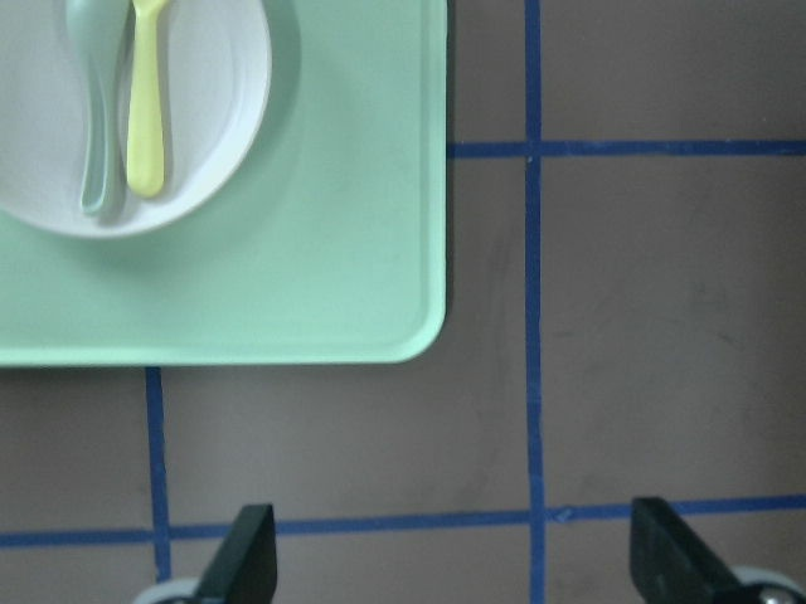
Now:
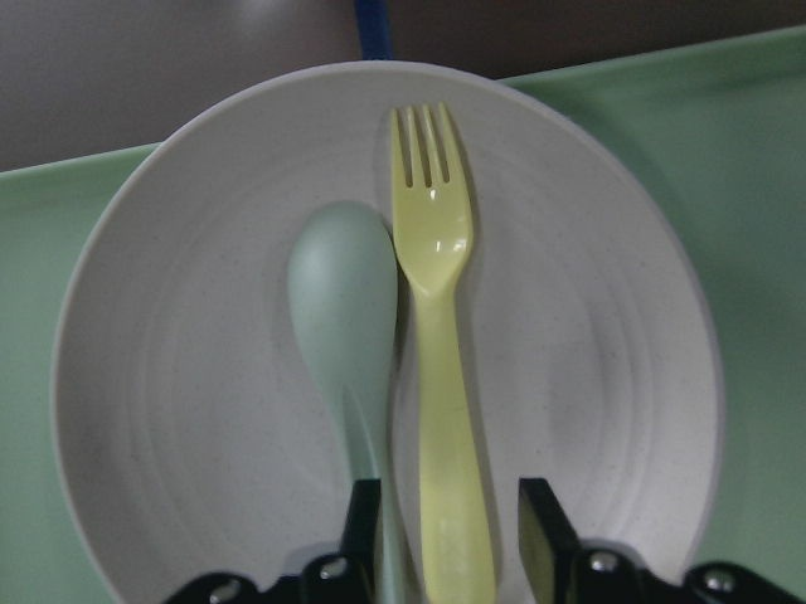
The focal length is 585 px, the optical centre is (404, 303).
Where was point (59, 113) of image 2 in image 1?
out of view
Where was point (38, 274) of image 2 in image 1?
out of view
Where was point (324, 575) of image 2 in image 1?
on the gripper
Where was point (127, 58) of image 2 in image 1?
out of view
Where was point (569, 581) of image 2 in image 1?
on the gripper
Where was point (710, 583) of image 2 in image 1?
on the gripper
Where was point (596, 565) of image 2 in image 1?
on the gripper
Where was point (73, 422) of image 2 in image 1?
out of view
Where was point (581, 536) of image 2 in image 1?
on the gripper
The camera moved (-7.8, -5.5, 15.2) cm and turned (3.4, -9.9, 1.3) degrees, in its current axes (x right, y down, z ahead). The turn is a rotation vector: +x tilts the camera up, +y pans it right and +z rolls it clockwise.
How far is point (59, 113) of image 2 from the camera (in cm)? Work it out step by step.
In image 1: out of view, so can't triangulate
Estimated depth ≈ 21.7 cm
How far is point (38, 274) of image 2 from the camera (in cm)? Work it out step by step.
In image 1: out of view, so can't triangulate
Estimated depth ≈ 21.6 cm
